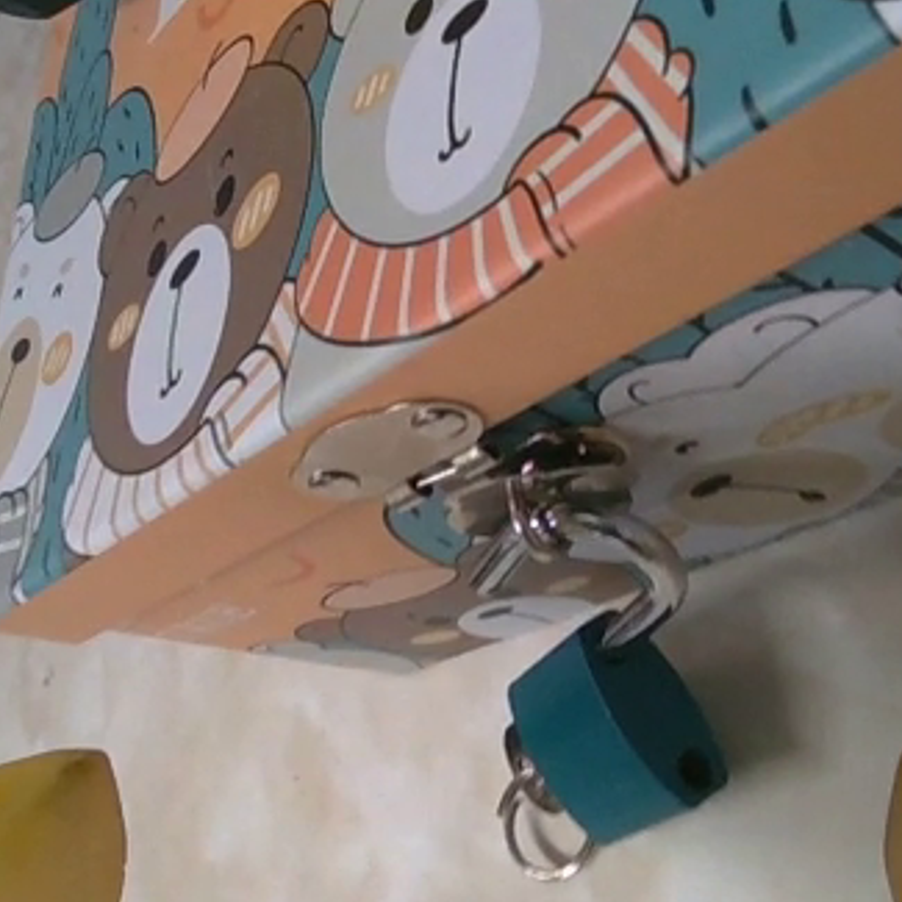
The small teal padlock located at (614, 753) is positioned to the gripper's right.
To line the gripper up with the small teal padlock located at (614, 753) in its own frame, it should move 1 cm right and 2 cm down.
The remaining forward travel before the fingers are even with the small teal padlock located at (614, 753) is 3 cm.
